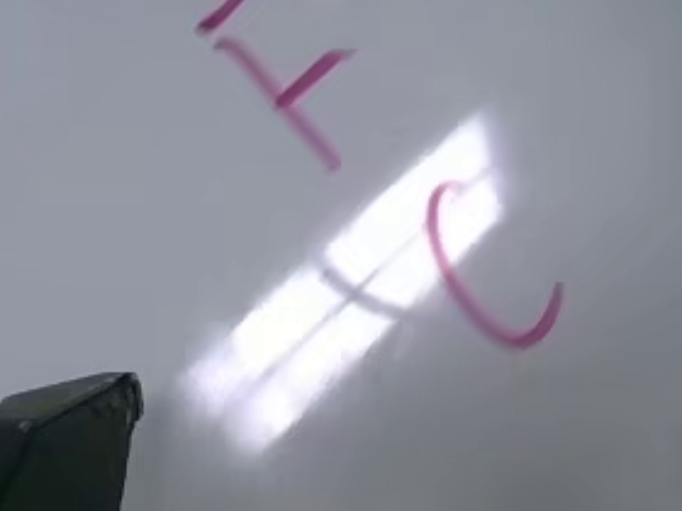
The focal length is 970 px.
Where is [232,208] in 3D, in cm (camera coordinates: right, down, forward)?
(-1.5, -0.7, 13.7)

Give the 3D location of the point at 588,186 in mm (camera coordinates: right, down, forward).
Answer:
(39, -11, 150)

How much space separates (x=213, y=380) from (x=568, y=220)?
6.0 centimetres

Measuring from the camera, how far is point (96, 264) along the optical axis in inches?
5.10

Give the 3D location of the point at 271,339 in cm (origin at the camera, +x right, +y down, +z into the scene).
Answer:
(-0.9, 1.1, 13.0)

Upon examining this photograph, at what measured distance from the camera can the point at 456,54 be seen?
0.16m

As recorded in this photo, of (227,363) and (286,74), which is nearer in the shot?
(227,363)

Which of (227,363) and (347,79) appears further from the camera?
(347,79)

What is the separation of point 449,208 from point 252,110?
0.107 ft

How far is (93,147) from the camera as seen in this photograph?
137 mm

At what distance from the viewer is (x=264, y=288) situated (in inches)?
5.23

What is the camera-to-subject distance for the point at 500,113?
0.15 metres

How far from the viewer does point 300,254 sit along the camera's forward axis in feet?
0.45

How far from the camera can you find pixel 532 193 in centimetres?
14.8

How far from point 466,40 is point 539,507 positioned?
0.08m

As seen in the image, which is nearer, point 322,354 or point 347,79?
point 322,354

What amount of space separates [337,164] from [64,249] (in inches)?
1.61

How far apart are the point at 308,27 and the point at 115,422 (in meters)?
0.08

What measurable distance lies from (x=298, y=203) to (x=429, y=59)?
35 mm

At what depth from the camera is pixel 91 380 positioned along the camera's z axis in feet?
0.34

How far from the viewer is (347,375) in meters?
0.13
